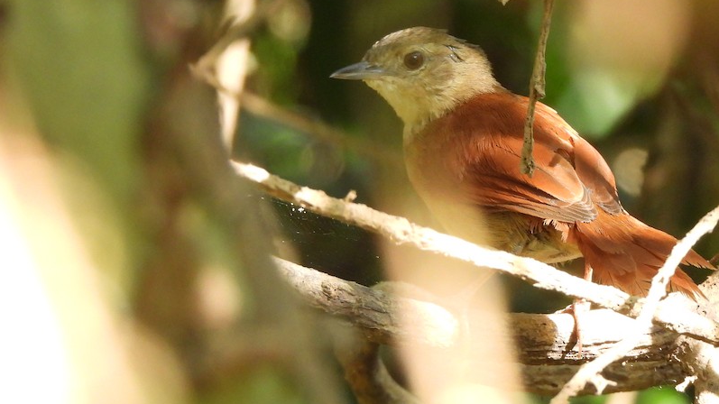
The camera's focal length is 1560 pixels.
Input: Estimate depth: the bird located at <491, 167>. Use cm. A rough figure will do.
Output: About 55 centimetres
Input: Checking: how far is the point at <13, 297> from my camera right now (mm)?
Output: About 287 millimetres
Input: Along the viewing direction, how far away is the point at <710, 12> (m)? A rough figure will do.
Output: About 0.41 metres
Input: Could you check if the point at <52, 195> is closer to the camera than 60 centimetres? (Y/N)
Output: Y
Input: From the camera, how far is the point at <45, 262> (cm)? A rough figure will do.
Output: About 29 centimetres
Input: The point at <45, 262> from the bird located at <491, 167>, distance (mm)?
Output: About 272 millimetres
